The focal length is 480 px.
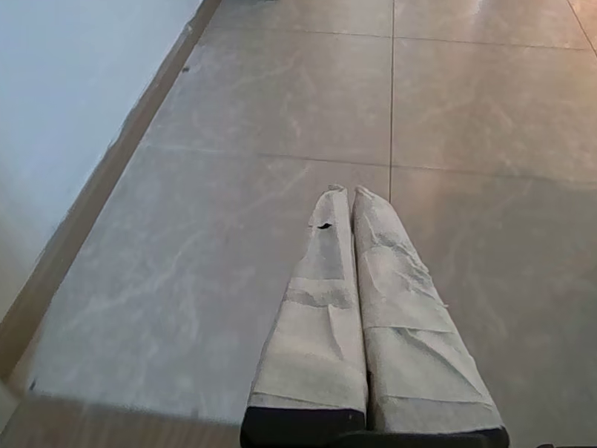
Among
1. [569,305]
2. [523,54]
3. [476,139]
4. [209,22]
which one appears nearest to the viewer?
[569,305]

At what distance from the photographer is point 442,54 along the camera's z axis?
4.899 ft

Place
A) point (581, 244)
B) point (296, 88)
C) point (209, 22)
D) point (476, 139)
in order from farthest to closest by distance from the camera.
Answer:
1. point (209, 22)
2. point (296, 88)
3. point (476, 139)
4. point (581, 244)

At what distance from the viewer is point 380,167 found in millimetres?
1139

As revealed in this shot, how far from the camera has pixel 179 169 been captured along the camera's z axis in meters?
1.137

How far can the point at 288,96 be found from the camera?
134.1 cm

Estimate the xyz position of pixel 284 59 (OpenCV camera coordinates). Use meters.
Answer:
(-0.043, -0.500, 1.471)

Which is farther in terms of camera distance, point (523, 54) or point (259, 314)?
point (523, 54)

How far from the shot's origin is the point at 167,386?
0.782 metres

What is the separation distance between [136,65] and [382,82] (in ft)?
2.196

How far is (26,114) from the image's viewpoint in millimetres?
794

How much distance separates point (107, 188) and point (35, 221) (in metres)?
0.239

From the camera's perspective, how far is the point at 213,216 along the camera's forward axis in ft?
3.401

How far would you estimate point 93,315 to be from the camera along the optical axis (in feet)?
2.862

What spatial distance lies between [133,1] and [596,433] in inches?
49.46

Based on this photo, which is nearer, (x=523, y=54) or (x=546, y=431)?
(x=546, y=431)

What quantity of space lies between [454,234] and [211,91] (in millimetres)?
778

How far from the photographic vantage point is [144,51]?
121.1 cm

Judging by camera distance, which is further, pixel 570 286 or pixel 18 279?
pixel 570 286

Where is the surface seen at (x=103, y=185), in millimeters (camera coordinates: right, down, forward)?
(-421, -84, 1042)

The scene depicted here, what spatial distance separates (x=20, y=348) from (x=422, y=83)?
3.847 ft

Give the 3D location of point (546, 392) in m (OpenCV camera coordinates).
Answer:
(0.403, 0.273, 0.771)

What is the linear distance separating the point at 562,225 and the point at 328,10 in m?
1.115
